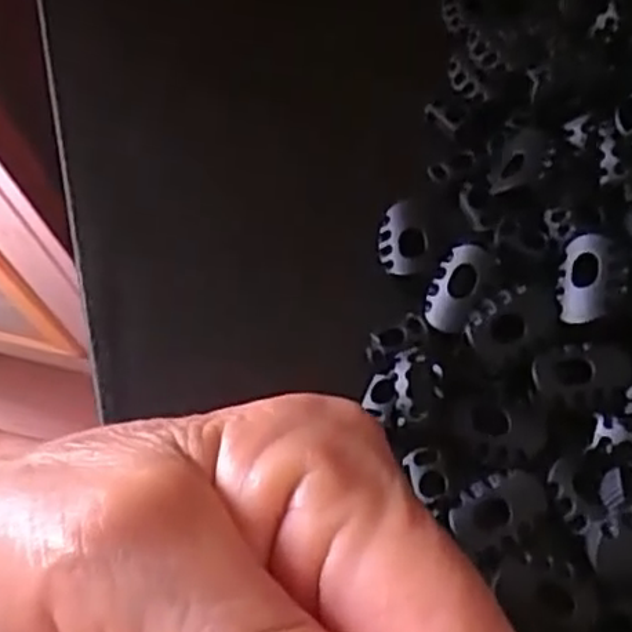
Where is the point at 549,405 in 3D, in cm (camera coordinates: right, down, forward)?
(5.1, 1.9, 18.5)

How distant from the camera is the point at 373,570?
0.120 metres

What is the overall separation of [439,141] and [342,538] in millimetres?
141

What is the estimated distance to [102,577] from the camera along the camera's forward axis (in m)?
0.114

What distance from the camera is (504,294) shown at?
19.5 centimetres

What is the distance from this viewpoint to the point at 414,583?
118 millimetres

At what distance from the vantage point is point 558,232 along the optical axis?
0.200m

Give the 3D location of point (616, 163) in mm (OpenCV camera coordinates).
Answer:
(69, -35, 196)

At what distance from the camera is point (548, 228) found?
20.0cm

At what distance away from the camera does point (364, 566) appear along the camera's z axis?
12.0 centimetres

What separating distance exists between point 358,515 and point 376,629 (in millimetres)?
16

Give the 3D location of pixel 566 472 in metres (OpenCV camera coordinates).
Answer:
(0.054, 0.034, 0.183)

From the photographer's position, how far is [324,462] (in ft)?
0.422

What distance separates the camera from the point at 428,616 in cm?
11.5
